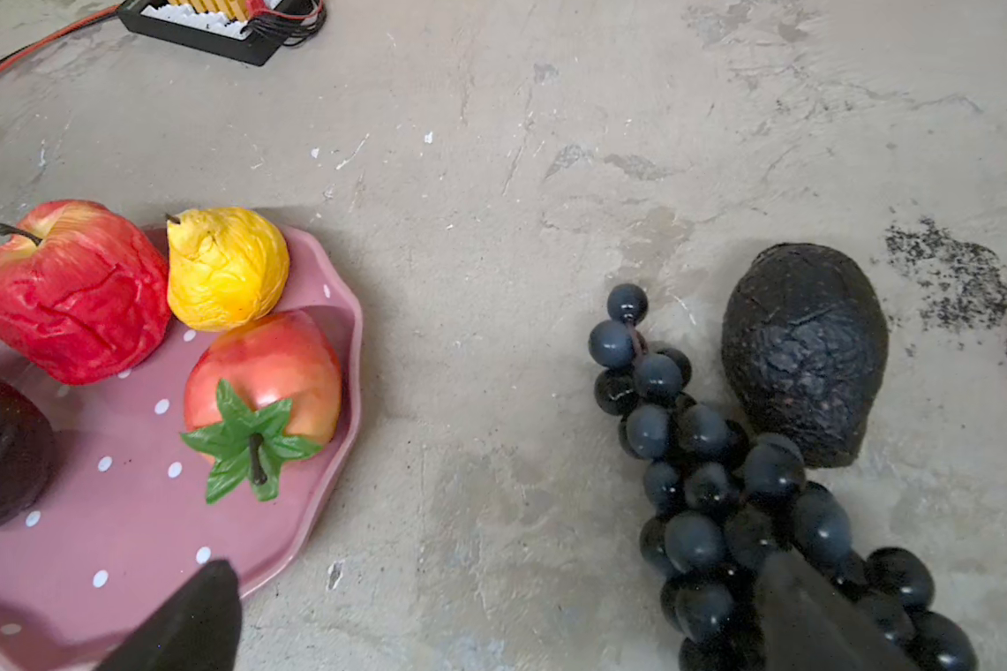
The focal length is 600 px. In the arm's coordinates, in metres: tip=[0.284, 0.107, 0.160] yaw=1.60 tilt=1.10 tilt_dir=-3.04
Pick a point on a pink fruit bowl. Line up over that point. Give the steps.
Pink fruit bowl: pixel (46, 590)
Where the gripper would land: (551, 668)
Gap right in the picture ≈ -0.203 m
Gap up in the picture ≈ 0.024 m
Picture right, in the arm's axes = (cos(yaw), sin(yaw)) = (cos(1.60), sin(1.60)) = (-0.029, 1.000)
Picture up, in the arm's axes = (-sin(yaw), cos(yaw)) = (-1.000, -0.029)
Move = gap right * picture right + gap up * picture up = -0.203 * (-0.029, 1.000) + 0.024 * (-1.000, -0.029) = (-0.018, -0.204) m
Target = tip + move = (0.284, 0.107) + (-0.018, -0.204) = (0.266, -0.097) m
Distance to move = sqrt((-0.018)^2 + (-0.204)^2) = 0.205 m
Already lined up (within 0.02 m)? 0.205 >= 0.02, so no
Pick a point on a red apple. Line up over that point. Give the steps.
Red apple: pixel (69, 288)
Where the gripper would land: (551, 668)
Gap right in the picture ≈ -0.188 m
Gap up in the picture ≈ 0.118 m
Picture right, in the arm's axes = (cos(yaw), sin(yaw)) = (cos(1.60), sin(1.60)) = (-0.029, 1.000)
Picture up, in the arm's axes = (-sin(yaw), cos(yaw)) = (-1.000, -0.029)
Move = gap right * picture right + gap up * picture up = -0.188 * (-0.029, 1.000) + 0.118 * (-1.000, -0.029) = (-0.113, -0.191) m
Target = tip + move = (0.284, 0.107) + (-0.113, -0.191) = (0.171, -0.084) m
Distance to move = sqrt((-0.113)^2 + (-0.191)^2) = 0.222 m
Already lined up (within 0.02 m)? 0.222 >= 0.02, so no
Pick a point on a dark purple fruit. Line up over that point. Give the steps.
Dark purple fruit: pixel (898, 575)
Where the gripper would land: (551, 668)
Gap right in the picture ≈ 0.108 m
Gap up in the picture ≈ 0.020 m
Picture right, in the arm's axes = (cos(yaw), sin(yaw)) = (cos(1.60), sin(1.60)) = (-0.029, 1.000)
Picture up, in the arm's axes = (-sin(yaw), cos(yaw)) = (-1.000, -0.029)
Move = gap right * picture right + gap up * picture up = 0.108 * (-0.029, 1.000) + 0.020 * (-1.000, -0.029) = (-0.023, 0.107) m
Target = tip + move = (0.284, 0.107) + (-0.023, 0.107) = (0.261, 0.214) m
Distance to move = sqrt((-0.023)^2 + 0.107^2) = 0.109 m
Already lined up (within 0.02 m)? 0.109 >= 0.02, so no
